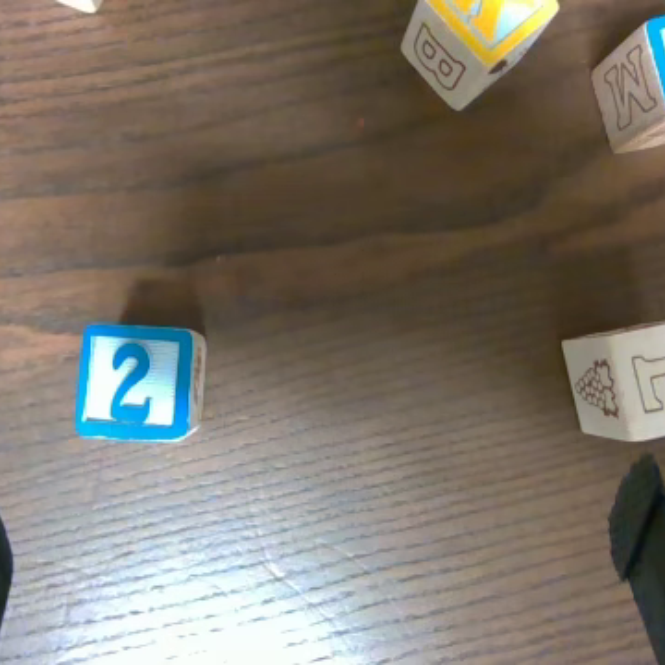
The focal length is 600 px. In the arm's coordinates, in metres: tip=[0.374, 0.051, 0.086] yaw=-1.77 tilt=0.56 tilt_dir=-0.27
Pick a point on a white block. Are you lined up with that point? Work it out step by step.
White block: at (643, 370)
Where the gripper would land: (286, 481)
Offset right in the image ≈ 0.098 m
Offset up in the image ≈ 0.033 m
Image right, in the arm's axes = (cos(yaw), sin(yaw)) = (cos(-1.77), sin(-1.77)) = (-0.198, -0.980)
Image up, in the arm's axes = (-sin(yaw), cos(yaw)) = (0.980, -0.198)
Move = offset right × image right + offset up × image up = 0.098 × (-0.198, -0.980) + 0.033 × (0.980, -0.198) = (0.013, -0.103) m
Goal = tip + move = (0.374, 0.051) + (0.013, -0.103) = (0.387, -0.052) m
Length of the move = √(0.013² + (-0.103)²) = 0.104 m
Lined up (within 0.02 m)? 0.104 ≥ 0.02, so no
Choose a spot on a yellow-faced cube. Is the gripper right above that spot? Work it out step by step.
Yellow-faced cube: at (471, 37)
Where the gripper would land: (286, 481)
Offset right in the image ≈ 0.052 m
Offset up in the image ≈ 0.129 m
Image right, in the arm's axes = (cos(yaw), sin(yaw)) = (cos(-1.77), sin(-1.77)) = (-0.198, -0.980)
Image up, in the arm's axes = (-sin(yaw), cos(yaw)) = (0.980, -0.198)
Move = offset right × image right + offset up × image up = 0.052 × (-0.198, -0.980) + 0.129 × (0.980, -0.198) = (0.116, -0.077) m
Goal = tip + move = (0.374, 0.051) + (0.116, -0.077) = (0.490, -0.026) m
Length of the move = √(0.116² + (-0.077)²) = 0.139 m
Lined up (within 0.02 m)? 0.139 ≥ 0.02, so no
